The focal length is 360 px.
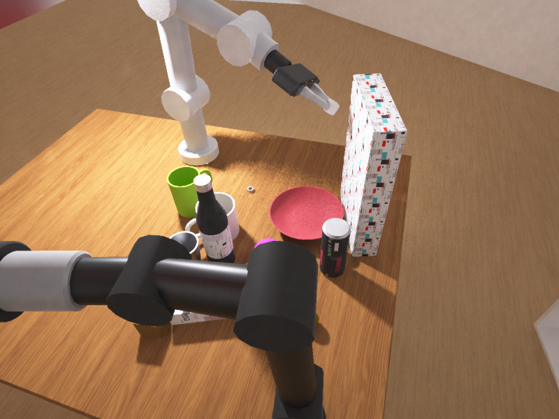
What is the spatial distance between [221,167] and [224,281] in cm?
76.0

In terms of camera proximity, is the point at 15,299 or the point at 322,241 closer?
the point at 15,299

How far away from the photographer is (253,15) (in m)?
0.774

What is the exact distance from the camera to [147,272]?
0.337m

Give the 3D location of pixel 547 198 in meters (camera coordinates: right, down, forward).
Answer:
(1.519, -0.061, 2.049)

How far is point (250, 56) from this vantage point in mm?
762

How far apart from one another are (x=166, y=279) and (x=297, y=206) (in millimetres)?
596

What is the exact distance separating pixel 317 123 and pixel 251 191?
6.132 ft

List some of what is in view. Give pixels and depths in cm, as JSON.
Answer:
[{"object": "bottle", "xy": [213, 223], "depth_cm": 68.0}, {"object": "mug", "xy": [187, 193], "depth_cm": 83.8}, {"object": "can", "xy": [334, 247], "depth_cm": 68.0}, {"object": "box", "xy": [370, 161], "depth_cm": 60.4}]

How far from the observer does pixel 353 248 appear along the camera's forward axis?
77.2cm

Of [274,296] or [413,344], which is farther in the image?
[413,344]

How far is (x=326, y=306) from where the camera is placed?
2.332ft

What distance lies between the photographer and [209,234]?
0.697m

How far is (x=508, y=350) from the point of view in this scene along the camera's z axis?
146.1 centimetres

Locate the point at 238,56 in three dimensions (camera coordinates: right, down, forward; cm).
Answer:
(-8.8, -32.8, 77.4)

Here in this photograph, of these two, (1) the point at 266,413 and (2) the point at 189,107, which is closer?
(1) the point at 266,413

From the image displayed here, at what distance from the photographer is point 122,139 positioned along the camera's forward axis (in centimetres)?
114.7

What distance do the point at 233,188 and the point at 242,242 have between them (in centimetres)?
19.2
